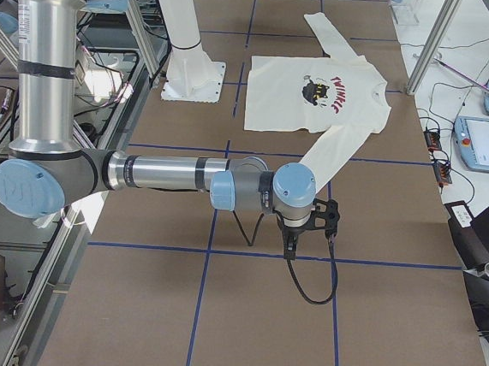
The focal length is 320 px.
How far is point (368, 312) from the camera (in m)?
0.916
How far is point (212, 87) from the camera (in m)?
1.442
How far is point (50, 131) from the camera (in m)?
0.577
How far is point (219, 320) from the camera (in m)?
0.908
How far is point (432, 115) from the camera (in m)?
1.503
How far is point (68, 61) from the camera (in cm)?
57.6
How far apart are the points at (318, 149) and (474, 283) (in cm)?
68.8
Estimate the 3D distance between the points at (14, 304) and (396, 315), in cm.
177.3
